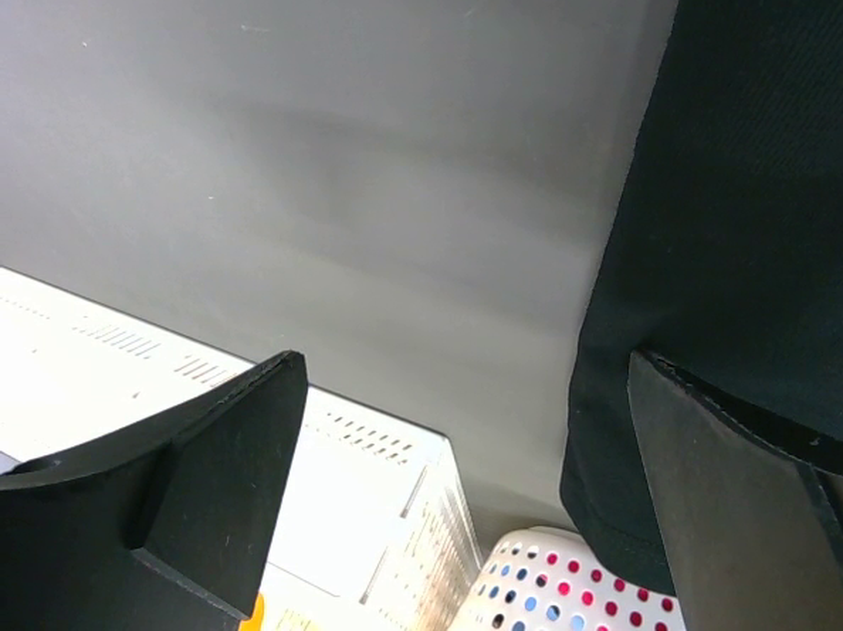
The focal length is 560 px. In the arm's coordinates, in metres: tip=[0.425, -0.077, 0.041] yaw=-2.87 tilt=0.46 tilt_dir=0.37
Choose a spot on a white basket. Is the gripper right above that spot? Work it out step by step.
White basket: at (544, 582)
Going straight down, the gripper lands at: (498, 304)
Offset right in the picture ≈ 0.044 m
Offset up in the picture ≈ -0.171 m
Picture right, in the arm's axes = (cos(yaw), sin(yaw)) = (cos(-2.87), sin(-2.87)) = (-0.963, -0.268)
Picture up, in the arm's axes = (-sin(yaw), cos(yaw)) = (0.268, -0.963)
Move = offset right · picture right + offset up · picture up = 0.044 · (-0.963, -0.268) + (-0.171) · (0.268, -0.963) = (-0.088, 0.153) m
Target = tip + move = (0.425, -0.077) + (-0.088, 0.153) = (0.337, 0.076) m
Distance to move = √((-0.088)² + 0.153²) = 0.177 m
Lined up (within 0.02 m)? 0.177 ≥ 0.02, so no
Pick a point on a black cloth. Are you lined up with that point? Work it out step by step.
Black cloth: at (755, 261)
Going straight down, the gripper lands at: (498, 304)
Offset right in the picture ≈ 0.054 m
Offset up in the picture ≈ 0.046 m
Picture right, in the arm's axes = (cos(yaw), sin(yaw)) = (cos(-2.87), sin(-2.87)) = (-0.963, -0.268)
Picture up, in the arm's axes = (-sin(yaw), cos(yaw)) = (0.268, -0.963)
Move = offset right · picture right + offset up · picture up = 0.054 · (-0.963, -0.268) + 0.046 · (0.268, -0.963) = (-0.040, -0.059) m
Target = tip + move = (0.425, -0.077) + (-0.040, -0.059) = (0.385, -0.136) m
Distance to move = √((-0.040)² + (-0.059)²) = 0.071 m
Lined up (within 0.02 m)? 0.071 ≥ 0.02, so no
